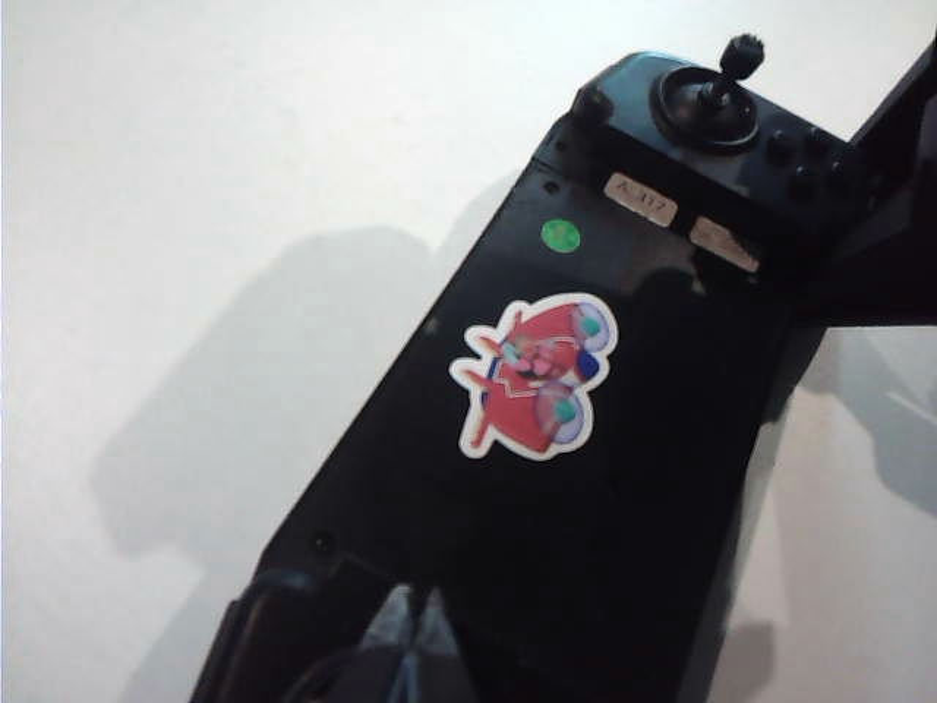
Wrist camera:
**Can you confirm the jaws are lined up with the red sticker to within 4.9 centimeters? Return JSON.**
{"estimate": true}

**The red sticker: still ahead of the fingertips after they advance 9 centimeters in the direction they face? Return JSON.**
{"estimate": false}

